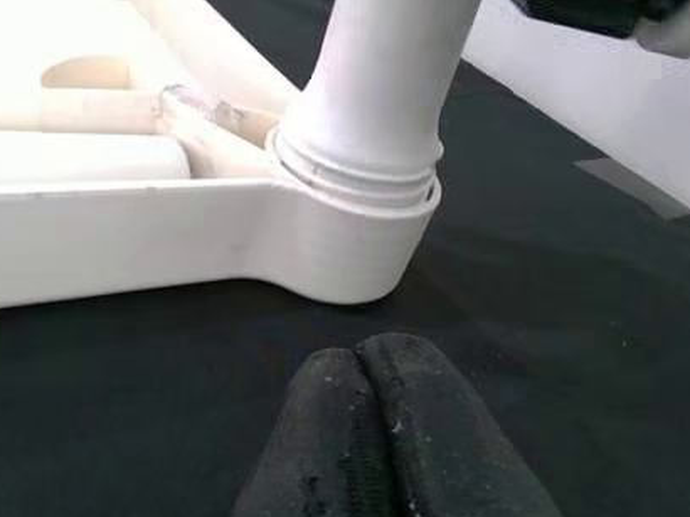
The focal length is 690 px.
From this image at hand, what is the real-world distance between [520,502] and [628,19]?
0.14 metres

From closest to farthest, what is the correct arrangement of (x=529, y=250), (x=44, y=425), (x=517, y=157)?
(x=44, y=425)
(x=529, y=250)
(x=517, y=157)

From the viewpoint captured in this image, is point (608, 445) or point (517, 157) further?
point (517, 157)

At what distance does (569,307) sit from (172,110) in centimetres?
16.7

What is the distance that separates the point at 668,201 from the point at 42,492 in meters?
0.36

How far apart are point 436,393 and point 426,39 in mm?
130

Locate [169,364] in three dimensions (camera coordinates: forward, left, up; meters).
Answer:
(0.191, 0.049, -0.030)

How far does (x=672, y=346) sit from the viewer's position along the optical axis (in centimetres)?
27.5

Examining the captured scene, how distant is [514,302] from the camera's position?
26.9 cm

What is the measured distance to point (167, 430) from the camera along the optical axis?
173 mm

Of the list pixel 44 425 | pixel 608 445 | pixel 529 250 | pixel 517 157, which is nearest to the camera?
pixel 44 425

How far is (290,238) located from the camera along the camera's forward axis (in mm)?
218

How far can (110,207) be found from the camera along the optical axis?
0.615ft

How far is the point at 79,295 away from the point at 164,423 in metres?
0.05

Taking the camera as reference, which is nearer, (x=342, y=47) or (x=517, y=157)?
(x=342, y=47)

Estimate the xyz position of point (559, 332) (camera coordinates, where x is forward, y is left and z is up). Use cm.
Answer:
(25.9, -7.9, -2.8)

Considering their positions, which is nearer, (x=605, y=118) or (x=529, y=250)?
(x=529, y=250)

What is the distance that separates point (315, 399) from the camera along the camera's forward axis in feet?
0.26

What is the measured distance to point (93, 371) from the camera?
18.2cm

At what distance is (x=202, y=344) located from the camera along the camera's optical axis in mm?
201

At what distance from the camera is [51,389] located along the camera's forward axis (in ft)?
0.57

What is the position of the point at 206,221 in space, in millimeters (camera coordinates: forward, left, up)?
(207, 41, 11)

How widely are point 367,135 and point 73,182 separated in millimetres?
84
